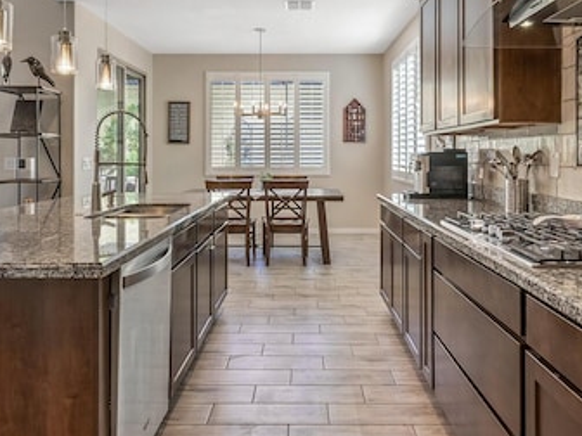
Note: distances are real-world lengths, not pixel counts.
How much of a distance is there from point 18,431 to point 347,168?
6.83m

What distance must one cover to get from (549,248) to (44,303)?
144 centimetres

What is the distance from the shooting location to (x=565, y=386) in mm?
1220

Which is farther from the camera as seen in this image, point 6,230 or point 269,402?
point 269,402

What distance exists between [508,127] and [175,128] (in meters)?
6.09

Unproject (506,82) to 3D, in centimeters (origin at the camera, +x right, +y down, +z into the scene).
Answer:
(101, -64, 248)

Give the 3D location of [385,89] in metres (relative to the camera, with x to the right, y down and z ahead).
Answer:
(1.39, -1.91, 7.85)

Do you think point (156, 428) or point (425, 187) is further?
point (425, 187)

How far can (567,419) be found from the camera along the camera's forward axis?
1.23 meters

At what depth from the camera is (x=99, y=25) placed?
595 centimetres

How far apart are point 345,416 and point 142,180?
18.4 feet

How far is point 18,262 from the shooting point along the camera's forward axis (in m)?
1.55

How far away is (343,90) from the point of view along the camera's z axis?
8034mm

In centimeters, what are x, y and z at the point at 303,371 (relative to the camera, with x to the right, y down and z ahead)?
(7, 82, 309)

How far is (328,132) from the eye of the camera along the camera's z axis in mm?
8096

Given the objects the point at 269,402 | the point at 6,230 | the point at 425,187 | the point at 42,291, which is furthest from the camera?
the point at 425,187

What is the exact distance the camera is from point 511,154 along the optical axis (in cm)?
297

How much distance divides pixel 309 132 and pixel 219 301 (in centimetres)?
475

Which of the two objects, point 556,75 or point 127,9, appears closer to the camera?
point 556,75

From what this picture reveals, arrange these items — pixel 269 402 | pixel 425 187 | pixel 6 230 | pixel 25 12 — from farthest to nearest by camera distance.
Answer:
pixel 25 12 > pixel 425 187 > pixel 269 402 > pixel 6 230

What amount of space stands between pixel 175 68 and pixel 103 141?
197 cm

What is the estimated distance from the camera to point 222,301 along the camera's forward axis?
4108 mm

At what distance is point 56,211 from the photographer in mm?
2888
